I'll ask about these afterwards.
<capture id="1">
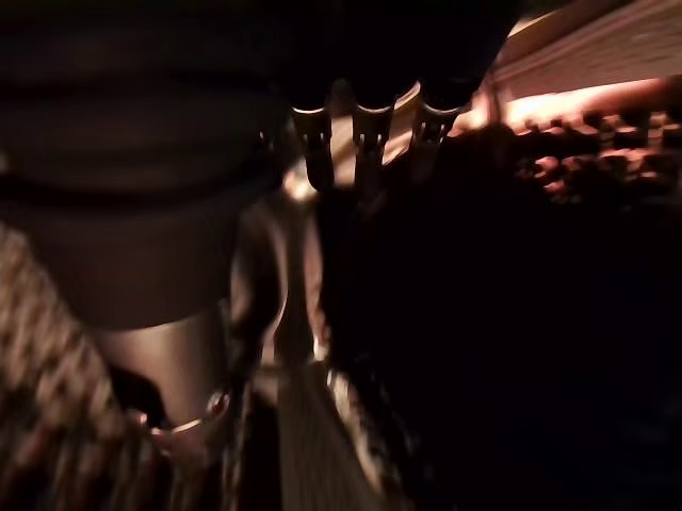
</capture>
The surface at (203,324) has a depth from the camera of 94 mm.
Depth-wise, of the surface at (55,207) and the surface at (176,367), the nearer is the surface at (55,207).
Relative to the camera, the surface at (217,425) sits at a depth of 112 mm.
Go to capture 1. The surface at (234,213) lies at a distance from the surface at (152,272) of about 23 mm.
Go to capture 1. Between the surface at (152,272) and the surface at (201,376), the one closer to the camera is the surface at (152,272).
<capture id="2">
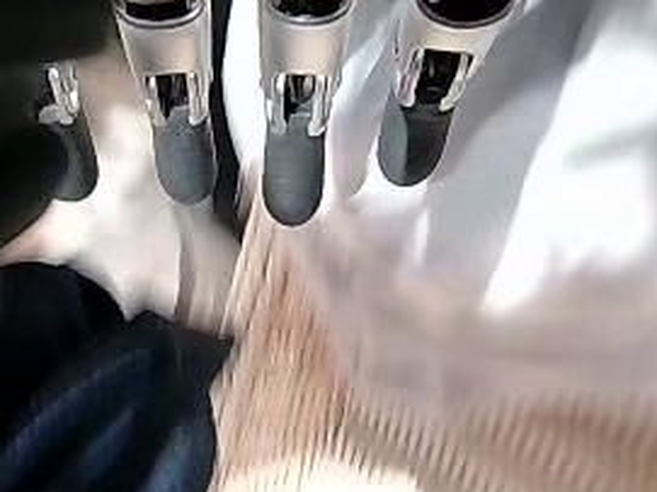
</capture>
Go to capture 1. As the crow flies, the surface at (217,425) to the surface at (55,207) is 81 mm.
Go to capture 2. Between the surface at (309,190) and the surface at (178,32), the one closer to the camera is the surface at (178,32).
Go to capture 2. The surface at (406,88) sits 152 mm from the camera.
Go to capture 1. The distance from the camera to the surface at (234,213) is 78 mm.
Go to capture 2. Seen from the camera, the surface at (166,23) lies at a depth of 128 mm.
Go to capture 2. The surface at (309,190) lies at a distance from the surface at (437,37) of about 33 mm.
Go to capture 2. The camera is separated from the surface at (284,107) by 150 mm.
